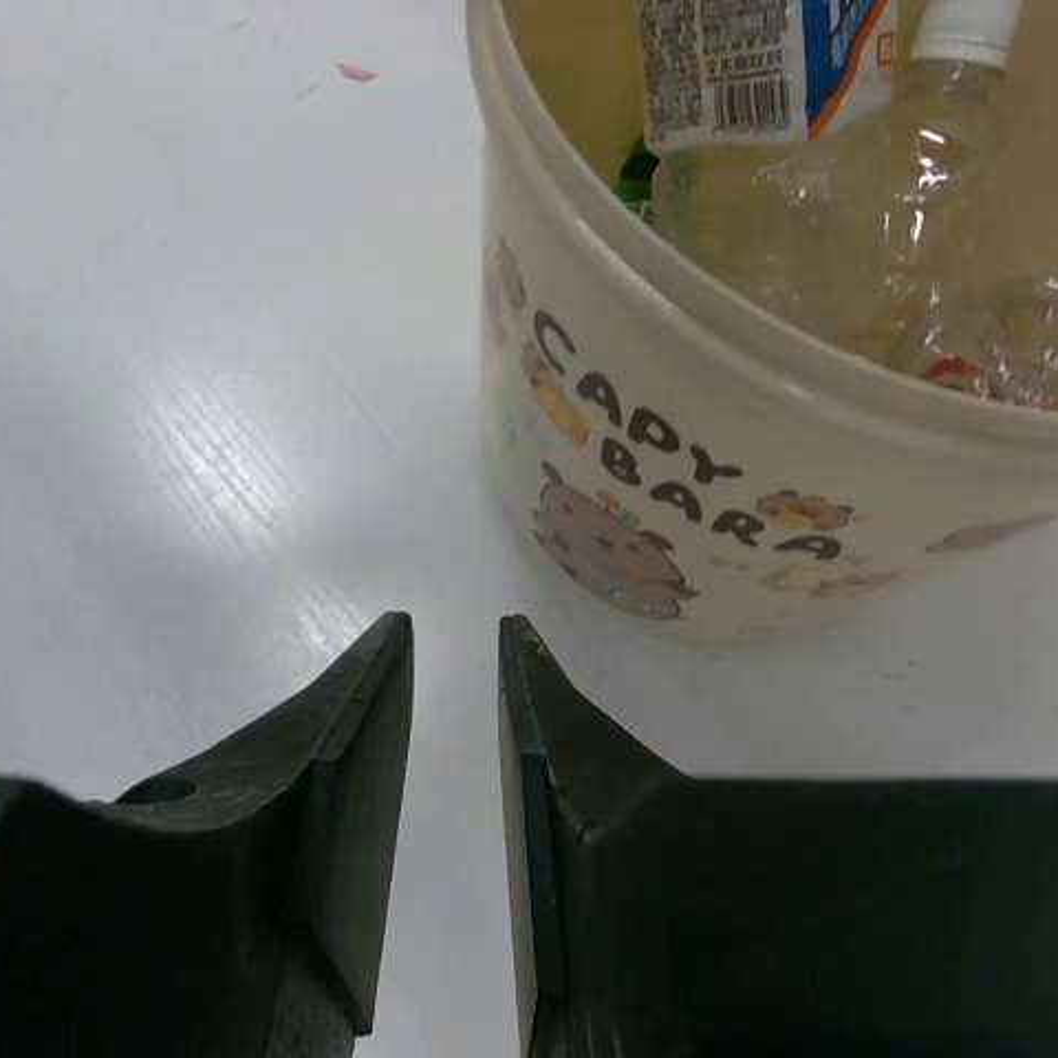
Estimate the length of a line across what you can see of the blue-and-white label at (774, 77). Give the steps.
Actual size ≈ 6.8 cm
Opposite edges: (644, 77), (887, 77)
Apparent size = 887 - 644 = 243 px
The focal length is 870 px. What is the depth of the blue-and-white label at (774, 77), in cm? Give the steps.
Distance from the camera = focal length × actual size / apparent size = 870 × 6.8 / 243 = 24.3 cm
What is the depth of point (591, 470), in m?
0.262
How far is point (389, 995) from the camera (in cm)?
33.2
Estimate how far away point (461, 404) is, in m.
0.422
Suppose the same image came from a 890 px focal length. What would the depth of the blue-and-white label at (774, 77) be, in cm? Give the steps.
Distance from the camera = focal length × actual size / apparent size = 890 × 6.8 / 243 = 24.9 cm
